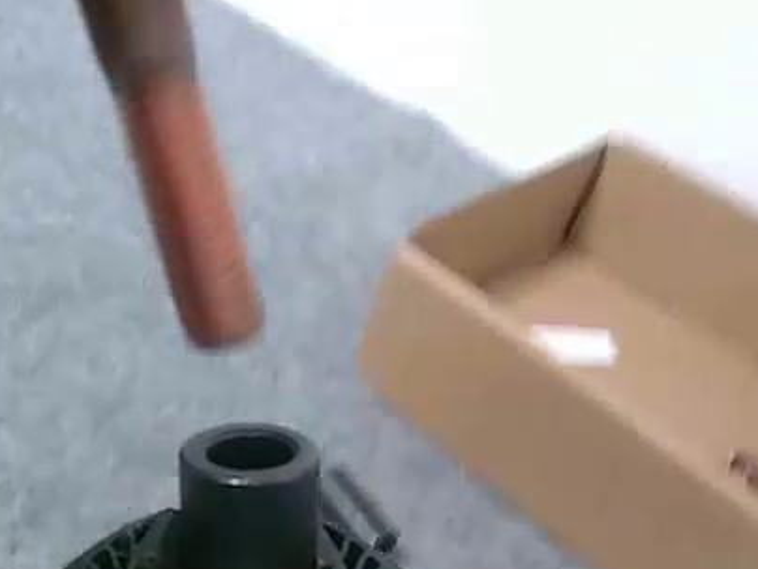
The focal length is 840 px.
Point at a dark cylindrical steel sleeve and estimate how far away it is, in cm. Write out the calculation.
Position in the image: (250, 476)
Endpoints: (182, 567), (314, 567)
Apparent size = 314 - 182 = 132 px
Actual size ≈ 1.8 cm
Distance = focal length * actual size / apparent size = 840 * 1.8 / 132 = 11.5 cm
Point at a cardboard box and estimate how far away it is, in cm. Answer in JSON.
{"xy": [635, 353], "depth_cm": 42.1}
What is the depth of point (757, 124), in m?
0.438
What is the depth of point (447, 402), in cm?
34.5
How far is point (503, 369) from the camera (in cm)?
31.8
